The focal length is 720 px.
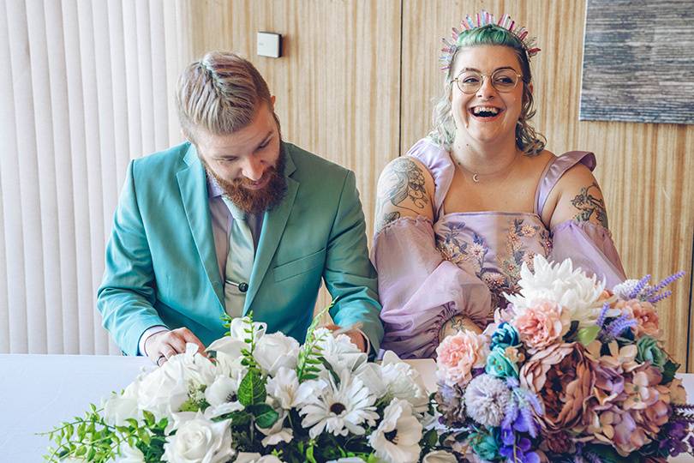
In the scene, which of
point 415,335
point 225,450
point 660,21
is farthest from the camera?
point 660,21

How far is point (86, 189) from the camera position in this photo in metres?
3.14

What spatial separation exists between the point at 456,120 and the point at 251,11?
1518mm

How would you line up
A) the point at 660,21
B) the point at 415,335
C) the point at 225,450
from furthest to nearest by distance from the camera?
the point at 660,21
the point at 415,335
the point at 225,450

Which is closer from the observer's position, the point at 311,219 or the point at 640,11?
the point at 311,219

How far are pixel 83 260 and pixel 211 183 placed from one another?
1596mm

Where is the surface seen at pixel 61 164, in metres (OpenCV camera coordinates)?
(-1.23, -0.29, 3.09)

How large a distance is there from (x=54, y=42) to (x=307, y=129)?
113 cm

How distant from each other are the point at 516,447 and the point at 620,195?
91.7 inches

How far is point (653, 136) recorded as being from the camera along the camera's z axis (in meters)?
2.95

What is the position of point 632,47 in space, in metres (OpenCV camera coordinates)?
(1.15, -0.74, 2.89)

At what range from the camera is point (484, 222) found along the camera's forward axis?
1.97 m

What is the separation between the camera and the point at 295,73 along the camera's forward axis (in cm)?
322

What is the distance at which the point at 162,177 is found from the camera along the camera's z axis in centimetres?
181

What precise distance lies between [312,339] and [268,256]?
87 cm

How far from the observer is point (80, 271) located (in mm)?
3178

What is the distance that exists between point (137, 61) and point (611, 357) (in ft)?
8.69

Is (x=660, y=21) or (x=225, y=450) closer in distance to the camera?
(x=225, y=450)

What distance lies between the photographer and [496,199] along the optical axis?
2039mm

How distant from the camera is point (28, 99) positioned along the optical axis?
119 inches

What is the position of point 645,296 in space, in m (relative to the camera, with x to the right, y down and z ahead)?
(0.44, 0.10, 1.05)

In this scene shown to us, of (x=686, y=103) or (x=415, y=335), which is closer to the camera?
(x=415, y=335)

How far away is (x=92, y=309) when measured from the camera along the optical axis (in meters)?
3.21
